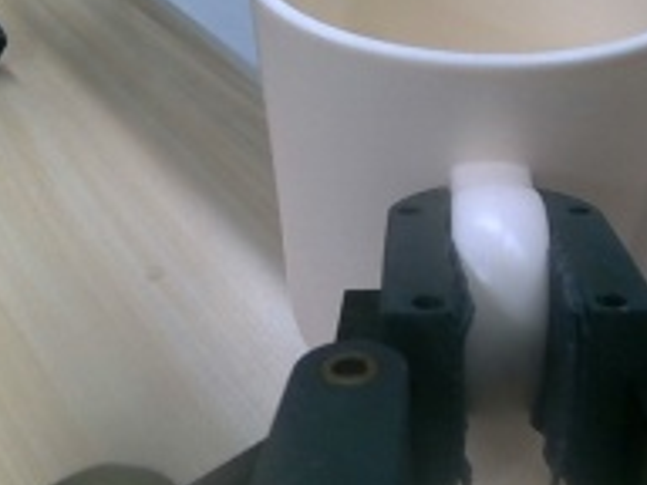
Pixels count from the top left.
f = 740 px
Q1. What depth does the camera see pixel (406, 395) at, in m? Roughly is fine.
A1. 0.07 m

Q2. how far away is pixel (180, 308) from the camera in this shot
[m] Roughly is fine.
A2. 0.24 m

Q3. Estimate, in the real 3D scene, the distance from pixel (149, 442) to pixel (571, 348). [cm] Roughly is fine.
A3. 16 cm

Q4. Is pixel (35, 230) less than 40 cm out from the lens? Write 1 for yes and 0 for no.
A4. 1

